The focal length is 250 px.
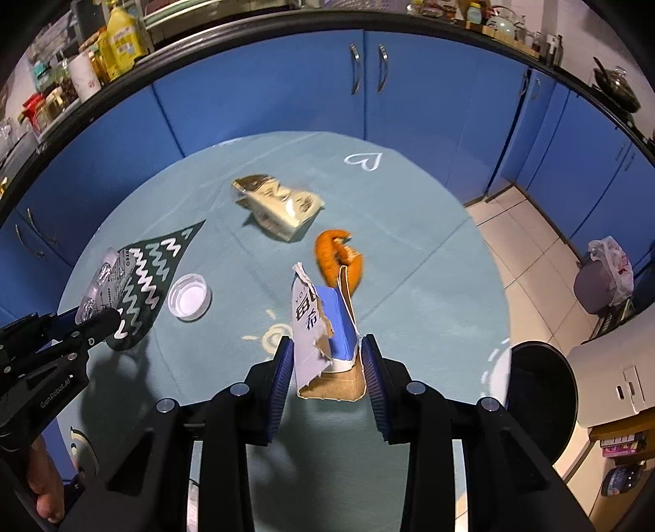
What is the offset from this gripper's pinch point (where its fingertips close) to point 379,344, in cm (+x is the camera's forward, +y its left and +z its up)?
(4.0, -3.5, -1.0)

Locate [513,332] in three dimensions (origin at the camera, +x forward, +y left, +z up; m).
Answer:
(0.732, -0.692, -0.202)

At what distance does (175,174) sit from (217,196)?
5.51 inches

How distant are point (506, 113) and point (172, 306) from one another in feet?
3.607

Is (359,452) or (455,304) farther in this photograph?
(455,304)

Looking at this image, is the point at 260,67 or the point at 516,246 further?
the point at 516,246

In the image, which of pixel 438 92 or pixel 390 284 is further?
pixel 438 92

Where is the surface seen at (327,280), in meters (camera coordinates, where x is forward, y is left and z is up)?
(0.188, 0.000, -0.002)

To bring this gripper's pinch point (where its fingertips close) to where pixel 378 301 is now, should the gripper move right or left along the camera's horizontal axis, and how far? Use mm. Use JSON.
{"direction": "right", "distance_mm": 37}

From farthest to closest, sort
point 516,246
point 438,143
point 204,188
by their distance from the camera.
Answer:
point 516,246 > point 438,143 > point 204,188

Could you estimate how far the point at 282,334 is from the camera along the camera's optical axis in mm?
179

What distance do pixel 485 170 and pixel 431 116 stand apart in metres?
0.525

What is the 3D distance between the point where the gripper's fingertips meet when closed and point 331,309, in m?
0.020

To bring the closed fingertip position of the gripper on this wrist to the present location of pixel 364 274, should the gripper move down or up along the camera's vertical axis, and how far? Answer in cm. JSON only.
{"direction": "up", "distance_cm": 3.9}

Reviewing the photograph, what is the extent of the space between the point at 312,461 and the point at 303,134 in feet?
1.284

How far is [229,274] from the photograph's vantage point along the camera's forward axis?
0.210m

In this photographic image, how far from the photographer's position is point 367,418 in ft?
0.473

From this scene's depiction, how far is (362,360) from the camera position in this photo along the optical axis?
0.374 feet

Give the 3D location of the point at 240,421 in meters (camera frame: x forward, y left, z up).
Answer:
(0.064, 0.026, -0.043)

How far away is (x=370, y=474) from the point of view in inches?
4.87

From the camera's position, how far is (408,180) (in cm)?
26.0

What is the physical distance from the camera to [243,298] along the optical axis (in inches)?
7.74

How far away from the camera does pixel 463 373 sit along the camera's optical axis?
15.1cm

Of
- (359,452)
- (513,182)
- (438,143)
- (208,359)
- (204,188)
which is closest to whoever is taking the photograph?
(359,452)

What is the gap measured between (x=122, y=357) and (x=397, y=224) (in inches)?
11.59

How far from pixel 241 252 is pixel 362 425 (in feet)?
0.574

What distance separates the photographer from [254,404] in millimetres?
72
